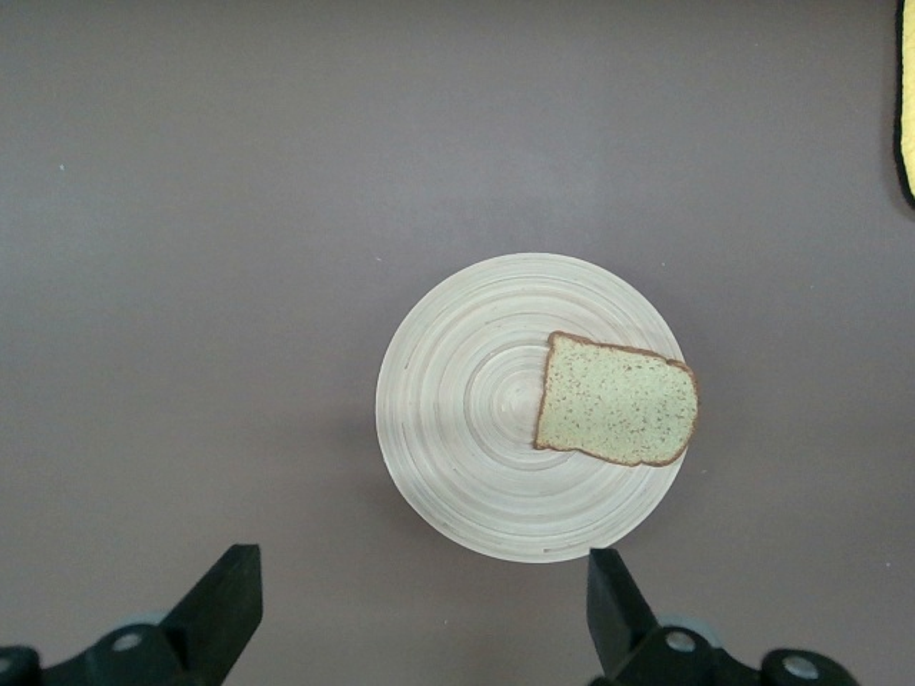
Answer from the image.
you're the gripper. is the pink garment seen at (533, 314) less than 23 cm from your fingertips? I don't see the pink garment anywhere in the frame.
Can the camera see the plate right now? Yes
